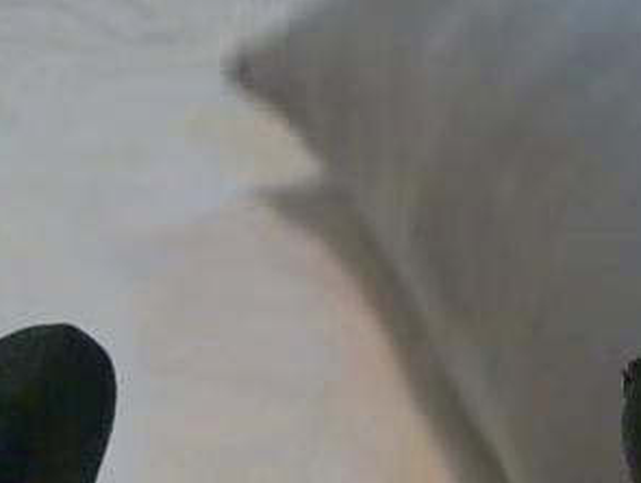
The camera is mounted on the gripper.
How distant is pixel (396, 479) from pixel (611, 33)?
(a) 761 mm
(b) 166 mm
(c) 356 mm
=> (b)
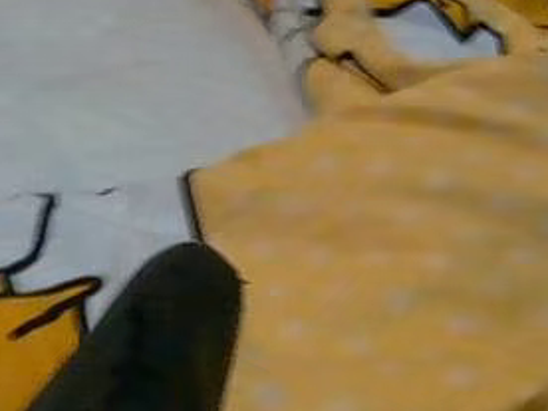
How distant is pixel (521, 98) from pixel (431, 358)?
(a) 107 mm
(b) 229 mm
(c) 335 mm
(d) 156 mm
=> (d)
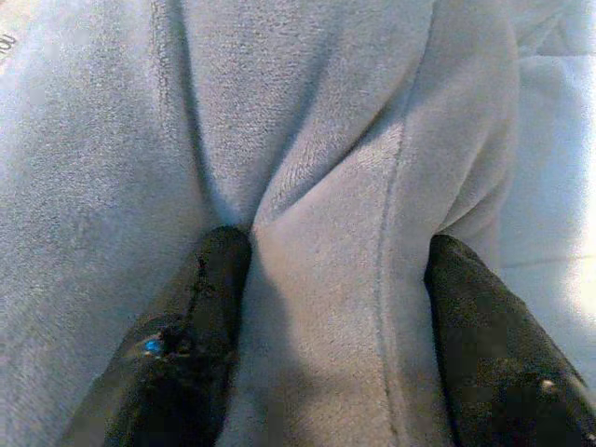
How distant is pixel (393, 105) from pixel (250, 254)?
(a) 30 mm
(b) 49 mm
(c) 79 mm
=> (b)
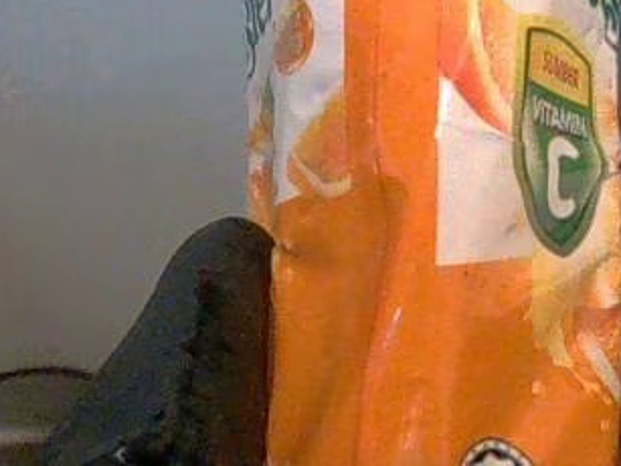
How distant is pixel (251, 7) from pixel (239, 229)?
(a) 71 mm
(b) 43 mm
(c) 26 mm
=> (c)
